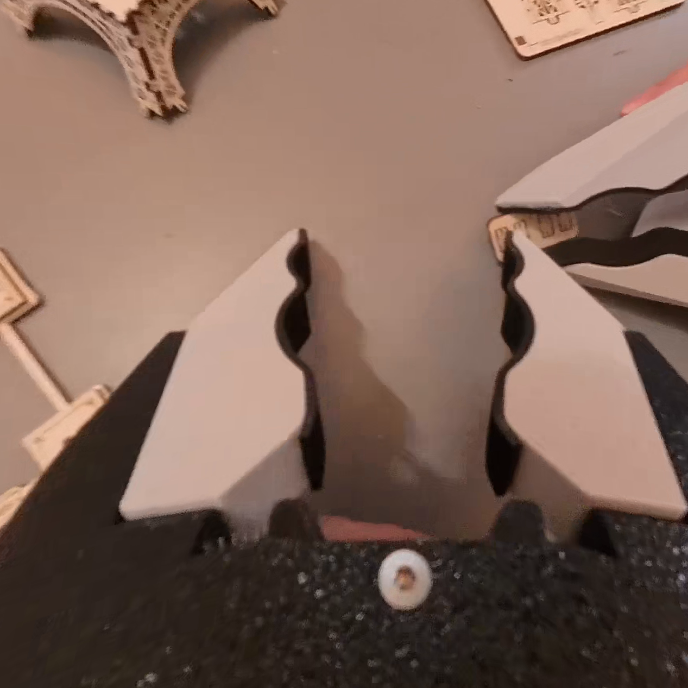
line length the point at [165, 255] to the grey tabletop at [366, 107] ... 3.6 inches
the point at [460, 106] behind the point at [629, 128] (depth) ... 2.2 inches
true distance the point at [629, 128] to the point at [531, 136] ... 2.3 inches
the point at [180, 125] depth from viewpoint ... 6.4 inches
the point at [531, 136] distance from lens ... 6.1 inches
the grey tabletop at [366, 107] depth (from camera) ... 6.3 inches
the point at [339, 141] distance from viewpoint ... 6.3 inches
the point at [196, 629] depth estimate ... 2.1 inches
